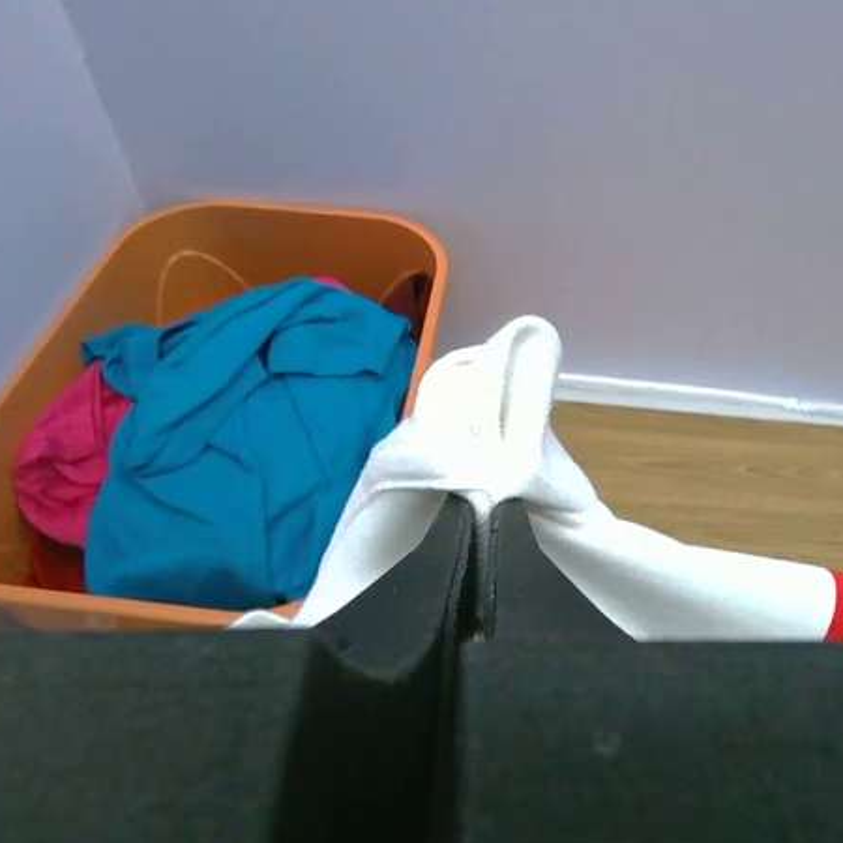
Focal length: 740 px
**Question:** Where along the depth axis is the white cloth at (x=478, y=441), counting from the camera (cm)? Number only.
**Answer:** 14.3

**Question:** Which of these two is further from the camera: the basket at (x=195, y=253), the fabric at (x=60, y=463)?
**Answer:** basket

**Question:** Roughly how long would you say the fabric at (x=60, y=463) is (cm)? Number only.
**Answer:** 12.9

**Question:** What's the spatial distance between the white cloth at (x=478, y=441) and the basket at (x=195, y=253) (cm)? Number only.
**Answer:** 60.0

